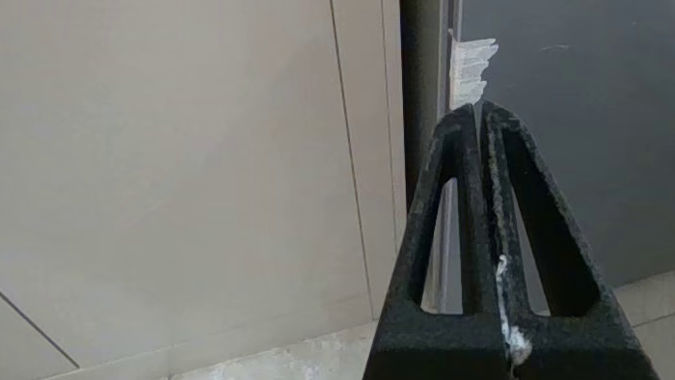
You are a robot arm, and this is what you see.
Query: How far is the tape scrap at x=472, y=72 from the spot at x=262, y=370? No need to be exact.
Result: 721 mm
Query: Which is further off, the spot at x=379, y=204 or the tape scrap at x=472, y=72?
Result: the spot at x=379, y=204
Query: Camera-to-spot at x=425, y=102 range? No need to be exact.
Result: 695 mm
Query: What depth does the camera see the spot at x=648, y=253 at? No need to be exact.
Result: 1022 mm
